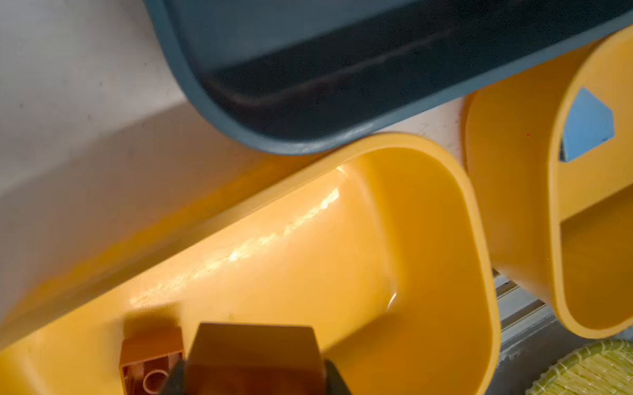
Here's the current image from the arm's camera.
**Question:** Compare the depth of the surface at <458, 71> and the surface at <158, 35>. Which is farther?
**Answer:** The surface at <458, 71>

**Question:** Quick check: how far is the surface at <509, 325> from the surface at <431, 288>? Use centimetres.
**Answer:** 12.3 centimeters

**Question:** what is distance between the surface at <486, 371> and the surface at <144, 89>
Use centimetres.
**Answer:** 22.3 centimeters

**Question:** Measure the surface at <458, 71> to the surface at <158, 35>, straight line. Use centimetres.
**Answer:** 12.9 centimeters

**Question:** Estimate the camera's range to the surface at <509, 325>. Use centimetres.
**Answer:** 31.2 centimeters

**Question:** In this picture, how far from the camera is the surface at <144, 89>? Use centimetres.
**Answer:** 15.9 centimeters

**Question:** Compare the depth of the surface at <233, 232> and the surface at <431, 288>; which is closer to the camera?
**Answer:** The surface at <233, 232>

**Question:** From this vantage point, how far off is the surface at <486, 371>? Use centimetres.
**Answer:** 21.0 centimeters

